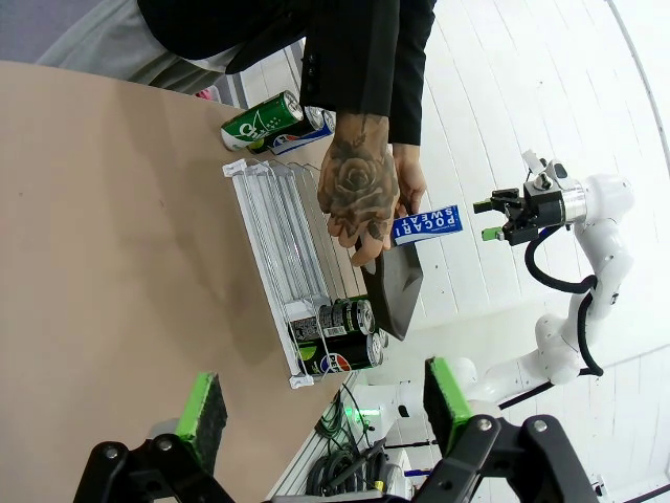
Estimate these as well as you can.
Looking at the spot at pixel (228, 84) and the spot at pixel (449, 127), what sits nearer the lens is the spot at pixel (449, 127).
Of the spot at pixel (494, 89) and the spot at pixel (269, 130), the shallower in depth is the spot at pixel (269, 130).
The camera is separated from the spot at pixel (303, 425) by two feet.
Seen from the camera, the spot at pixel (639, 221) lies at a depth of four feet.
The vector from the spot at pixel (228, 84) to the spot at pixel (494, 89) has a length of five feet.
